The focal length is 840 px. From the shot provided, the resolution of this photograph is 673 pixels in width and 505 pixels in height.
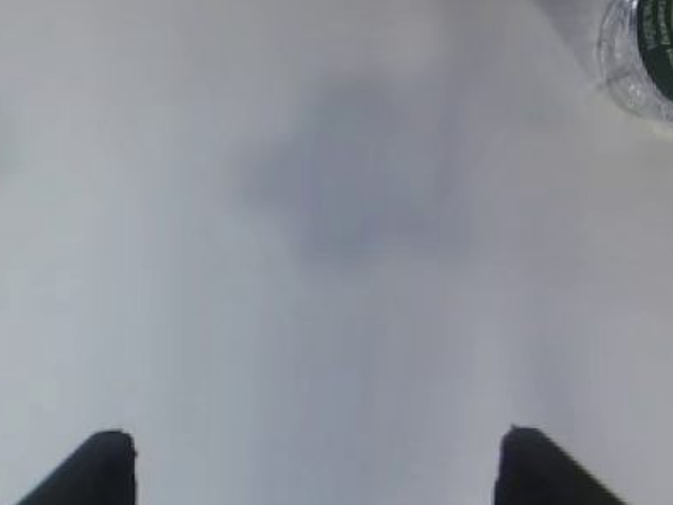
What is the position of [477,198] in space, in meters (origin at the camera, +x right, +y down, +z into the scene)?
(0.051, -0.019, 0.304)

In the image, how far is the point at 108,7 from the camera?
0.27 metres

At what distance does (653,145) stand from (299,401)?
16.4 centimetres

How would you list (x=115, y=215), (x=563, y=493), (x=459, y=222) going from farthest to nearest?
(x=459, y=222)
(x=115, y=215)
(x=563, y=493)

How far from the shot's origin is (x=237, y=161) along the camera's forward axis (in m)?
0.28

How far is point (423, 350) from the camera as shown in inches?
11.70

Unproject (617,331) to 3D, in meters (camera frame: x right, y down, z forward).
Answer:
(0.104, 0.030, 0.317)

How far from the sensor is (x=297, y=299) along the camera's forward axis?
28.6 centimetres

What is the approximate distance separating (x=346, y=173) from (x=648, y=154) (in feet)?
0.39

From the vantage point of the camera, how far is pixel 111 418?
270mm

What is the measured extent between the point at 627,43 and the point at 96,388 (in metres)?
0.22

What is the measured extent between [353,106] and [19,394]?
14.6 cm

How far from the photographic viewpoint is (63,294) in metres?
0.27

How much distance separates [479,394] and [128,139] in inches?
5.95

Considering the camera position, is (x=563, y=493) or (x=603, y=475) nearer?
(x=563, y=493)

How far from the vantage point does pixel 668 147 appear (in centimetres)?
32.4

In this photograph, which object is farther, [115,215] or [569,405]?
[569,405]

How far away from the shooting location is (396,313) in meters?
0.29

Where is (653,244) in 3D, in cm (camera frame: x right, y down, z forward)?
(11.9, -0.3, 32.2)

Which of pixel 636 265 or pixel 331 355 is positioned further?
pixel 636 265

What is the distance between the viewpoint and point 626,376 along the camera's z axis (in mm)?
318

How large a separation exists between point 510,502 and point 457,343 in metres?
0.19

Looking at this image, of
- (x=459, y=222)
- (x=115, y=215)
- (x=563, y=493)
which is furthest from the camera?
(x=459, y=222)
